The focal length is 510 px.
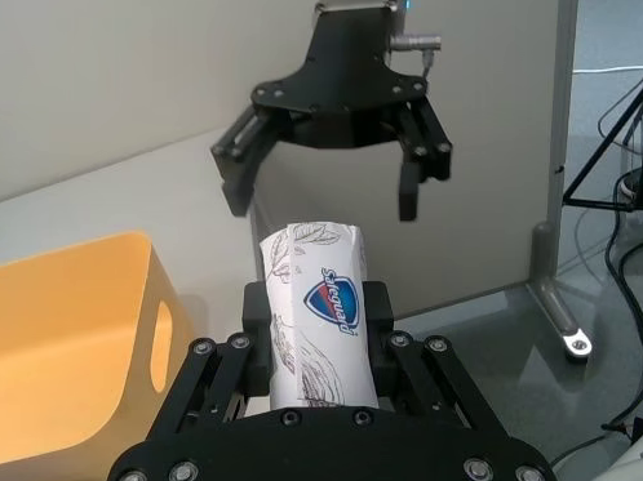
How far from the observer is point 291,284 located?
15.4 centimetres

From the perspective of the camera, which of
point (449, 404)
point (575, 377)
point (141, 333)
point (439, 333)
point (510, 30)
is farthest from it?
point (439, 333)

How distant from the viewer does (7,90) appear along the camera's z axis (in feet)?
2.376

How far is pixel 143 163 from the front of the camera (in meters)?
0.817

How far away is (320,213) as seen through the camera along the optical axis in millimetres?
1038

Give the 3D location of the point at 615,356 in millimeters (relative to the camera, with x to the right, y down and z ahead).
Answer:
(707, 280, 1247)

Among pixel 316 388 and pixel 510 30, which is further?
pixel 510 30

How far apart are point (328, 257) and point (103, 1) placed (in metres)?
0.685

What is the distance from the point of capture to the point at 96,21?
691 millimetres

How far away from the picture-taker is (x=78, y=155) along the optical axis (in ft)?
2.680

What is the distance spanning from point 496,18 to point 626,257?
0.919 metres

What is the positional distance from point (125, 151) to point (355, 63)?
66.3 centimetres

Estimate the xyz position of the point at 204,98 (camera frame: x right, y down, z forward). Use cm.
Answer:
(-18.7, -22.6, 80.3)

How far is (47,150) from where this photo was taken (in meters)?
0.798

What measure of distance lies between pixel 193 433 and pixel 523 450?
0.238 feet

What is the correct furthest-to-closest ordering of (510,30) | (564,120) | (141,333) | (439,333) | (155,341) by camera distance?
1. (439,333)
2. (564,120)
3. (510,30)
4. (155,341)
5. (141,333)

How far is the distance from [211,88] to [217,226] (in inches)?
10.90

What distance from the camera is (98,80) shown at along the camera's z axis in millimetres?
745

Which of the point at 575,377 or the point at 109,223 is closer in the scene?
the point at 109,223

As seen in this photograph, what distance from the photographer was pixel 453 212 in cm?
113.2

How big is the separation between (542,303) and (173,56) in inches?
42.44

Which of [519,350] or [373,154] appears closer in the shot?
[373,154]

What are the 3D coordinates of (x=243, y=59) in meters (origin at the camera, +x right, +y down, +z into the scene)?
(-0.120, -0.278, 0.777)
